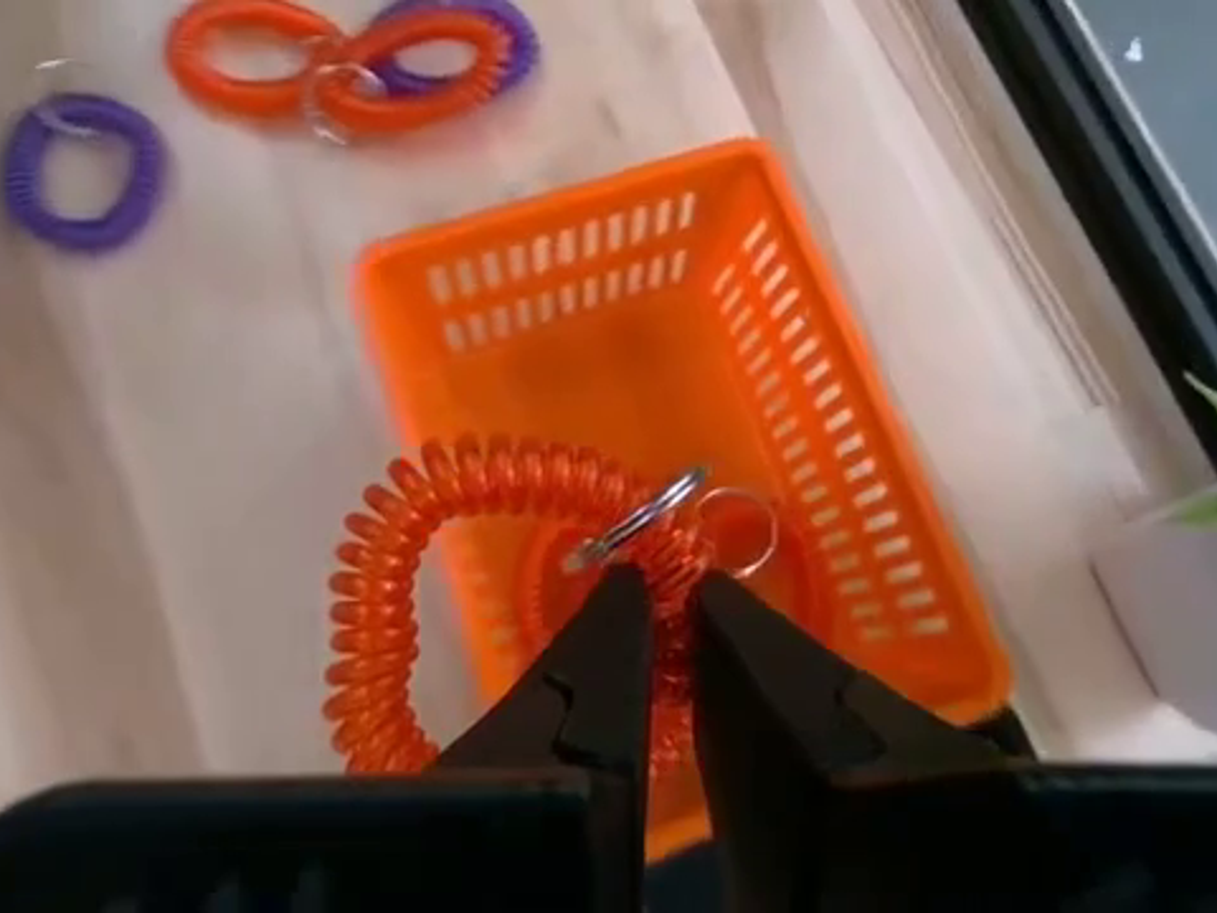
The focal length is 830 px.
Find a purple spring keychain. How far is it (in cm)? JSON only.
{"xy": [72, 115], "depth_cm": 25.4}
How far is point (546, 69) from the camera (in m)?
0.274
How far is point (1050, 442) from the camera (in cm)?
25.8
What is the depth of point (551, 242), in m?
0.213
